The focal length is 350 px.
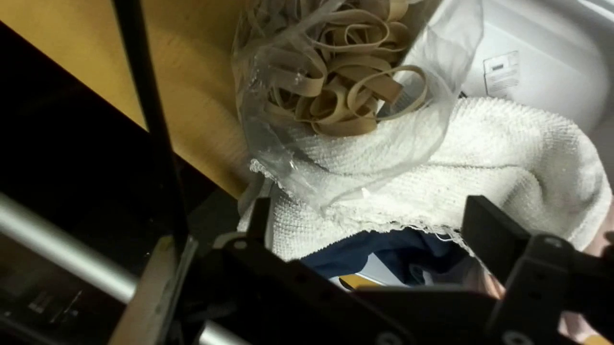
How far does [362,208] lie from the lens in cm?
33.9

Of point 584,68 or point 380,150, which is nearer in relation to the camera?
point 380,150

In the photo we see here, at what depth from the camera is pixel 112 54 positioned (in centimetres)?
46.1

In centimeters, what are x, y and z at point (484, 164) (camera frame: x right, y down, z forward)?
(18.5, -1.0, 36.8)

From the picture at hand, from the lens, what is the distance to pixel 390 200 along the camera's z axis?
0.35m

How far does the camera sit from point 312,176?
306 millimetres

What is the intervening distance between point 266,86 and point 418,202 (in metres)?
0.20

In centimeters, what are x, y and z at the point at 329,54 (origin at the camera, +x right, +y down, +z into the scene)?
(1.5, -8.1, 23.9)

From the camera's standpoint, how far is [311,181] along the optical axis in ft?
1.01

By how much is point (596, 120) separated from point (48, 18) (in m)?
0.68

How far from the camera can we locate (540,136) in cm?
34.5

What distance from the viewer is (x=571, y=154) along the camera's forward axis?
0.33m

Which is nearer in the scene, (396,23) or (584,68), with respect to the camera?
(396,23)

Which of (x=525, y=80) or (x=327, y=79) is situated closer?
(x=327, y=79)

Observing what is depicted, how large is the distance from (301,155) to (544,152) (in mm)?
250

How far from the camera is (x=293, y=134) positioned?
28.6 cm

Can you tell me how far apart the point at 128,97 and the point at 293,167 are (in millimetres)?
320

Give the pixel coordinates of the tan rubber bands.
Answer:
[348, 88]
